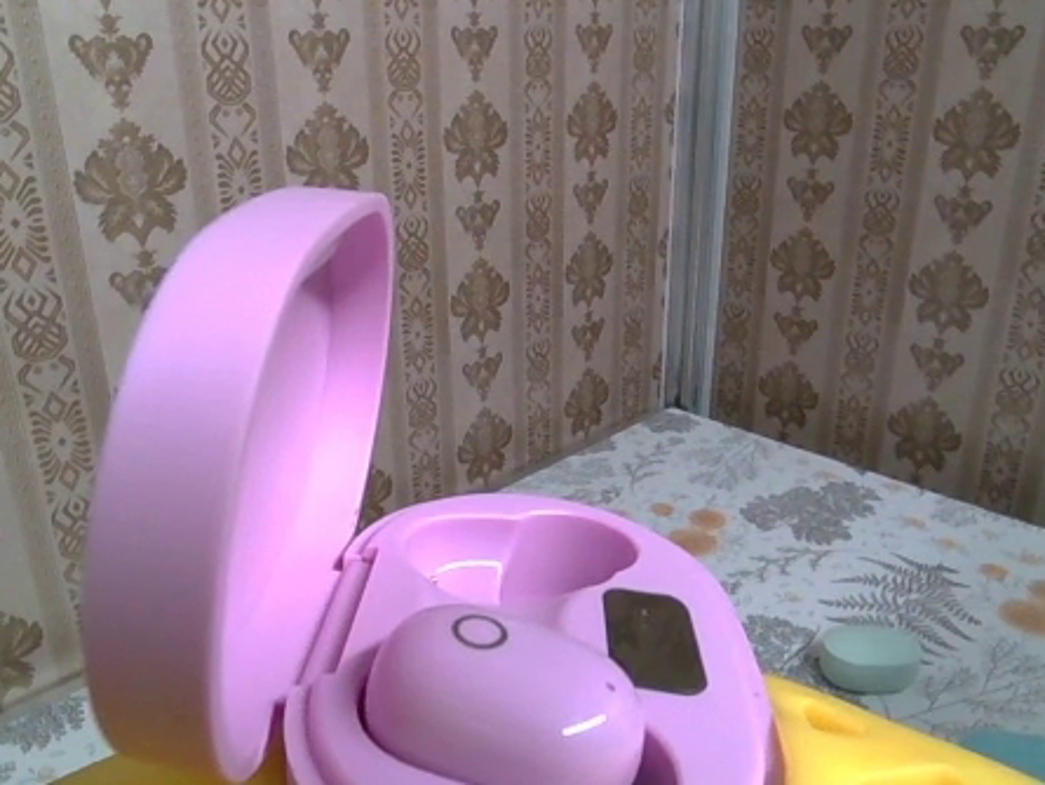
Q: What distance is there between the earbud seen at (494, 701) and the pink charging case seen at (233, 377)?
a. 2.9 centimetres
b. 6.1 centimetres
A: a
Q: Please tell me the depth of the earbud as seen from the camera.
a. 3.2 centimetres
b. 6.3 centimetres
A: b
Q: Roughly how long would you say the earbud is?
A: 2.0 centimetres
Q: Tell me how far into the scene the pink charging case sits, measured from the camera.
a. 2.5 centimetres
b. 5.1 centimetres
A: b
